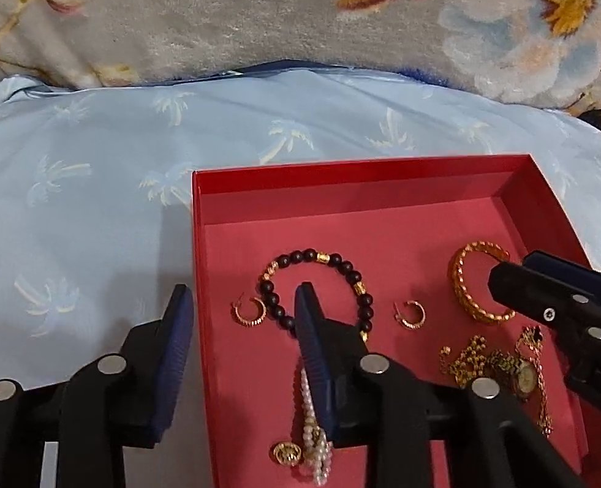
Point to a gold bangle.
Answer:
[462, 290]

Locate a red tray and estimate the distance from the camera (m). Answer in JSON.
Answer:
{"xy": [365, 171], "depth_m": 0.218}

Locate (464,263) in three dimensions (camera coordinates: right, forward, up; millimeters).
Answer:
(112, 240, -16)

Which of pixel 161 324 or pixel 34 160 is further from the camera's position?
pixel 34 160

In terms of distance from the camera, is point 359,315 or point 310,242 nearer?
point 359,315

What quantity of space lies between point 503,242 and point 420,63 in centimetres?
18.4

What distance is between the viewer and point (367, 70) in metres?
0.321

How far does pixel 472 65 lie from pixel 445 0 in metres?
0.083

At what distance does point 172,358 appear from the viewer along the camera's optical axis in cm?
8.8

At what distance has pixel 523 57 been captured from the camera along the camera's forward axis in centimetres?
29.4

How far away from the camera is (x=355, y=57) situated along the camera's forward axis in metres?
0.314

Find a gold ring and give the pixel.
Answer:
(283,453)

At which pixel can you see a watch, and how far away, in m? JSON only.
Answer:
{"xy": [497, 364], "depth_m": 0.203}

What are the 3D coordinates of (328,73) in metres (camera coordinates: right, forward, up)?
(0.028, 0.313, 0.151)

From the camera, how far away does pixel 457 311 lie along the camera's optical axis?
8.78 inches

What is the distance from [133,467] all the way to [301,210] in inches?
6.98

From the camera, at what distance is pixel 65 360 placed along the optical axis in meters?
0.173

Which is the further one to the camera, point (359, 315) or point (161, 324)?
point (359, 315)

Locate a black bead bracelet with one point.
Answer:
(340, 266)

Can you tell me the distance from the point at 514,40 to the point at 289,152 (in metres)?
0.249

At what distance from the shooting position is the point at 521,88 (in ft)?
1.095

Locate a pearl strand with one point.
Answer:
[313,447]

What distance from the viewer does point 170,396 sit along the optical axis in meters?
0.082
